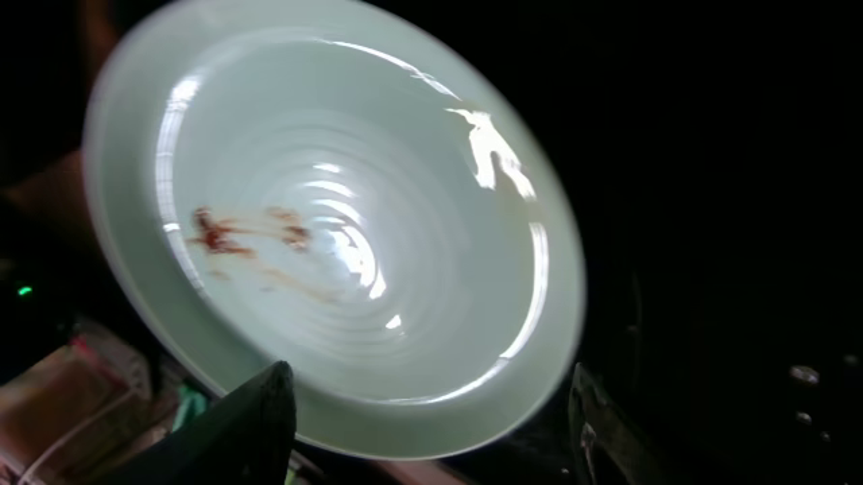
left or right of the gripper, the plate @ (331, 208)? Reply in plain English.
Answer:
Measured against the claw, the plate @ (331, 208) lies left.
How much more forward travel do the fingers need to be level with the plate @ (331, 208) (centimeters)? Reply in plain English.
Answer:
The axial distance from the jaws to the plate @ (331, 208) is 8.6 centimeters.
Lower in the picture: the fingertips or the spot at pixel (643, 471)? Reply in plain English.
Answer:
In the picture, the spot at pixel (643, 471) appears lower than the fingertips.
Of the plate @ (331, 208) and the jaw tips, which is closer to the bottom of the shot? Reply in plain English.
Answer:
The jaw tips are nearer the bottom of the shot than the plate @ (331, 208).
